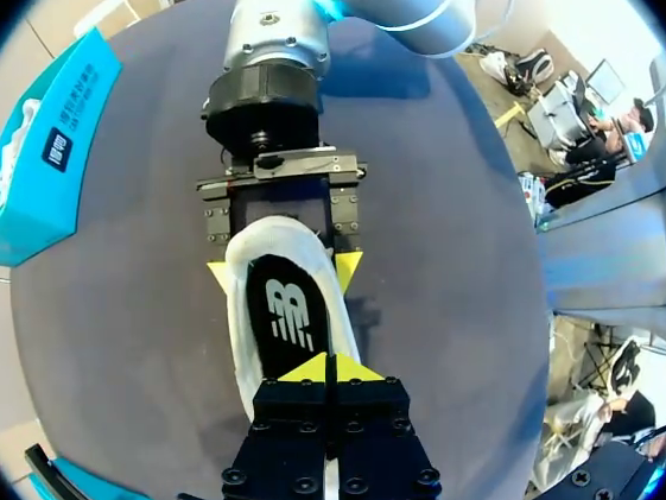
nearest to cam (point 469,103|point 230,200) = point 230,200
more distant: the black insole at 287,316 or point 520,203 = point 520,203
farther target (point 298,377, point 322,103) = point 322,103
